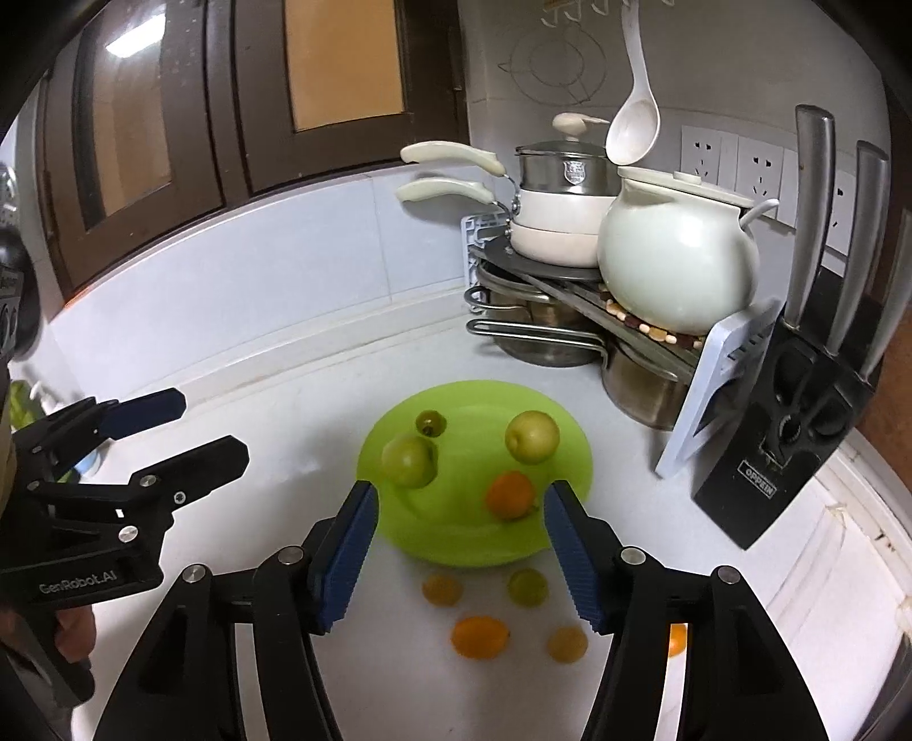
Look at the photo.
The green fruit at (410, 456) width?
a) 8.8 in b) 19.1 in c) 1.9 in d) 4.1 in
c) 1.9 in
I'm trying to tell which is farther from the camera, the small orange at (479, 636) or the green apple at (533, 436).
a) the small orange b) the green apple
b) the green apple
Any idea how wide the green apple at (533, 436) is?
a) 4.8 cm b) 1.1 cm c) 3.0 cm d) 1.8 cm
a) 4.8 cm
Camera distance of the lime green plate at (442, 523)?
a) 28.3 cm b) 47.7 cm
a) 28.3 cm
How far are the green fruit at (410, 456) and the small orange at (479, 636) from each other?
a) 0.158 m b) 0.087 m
a) 0.158 m
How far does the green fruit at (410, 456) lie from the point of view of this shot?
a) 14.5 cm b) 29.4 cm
b) 29.4 cm
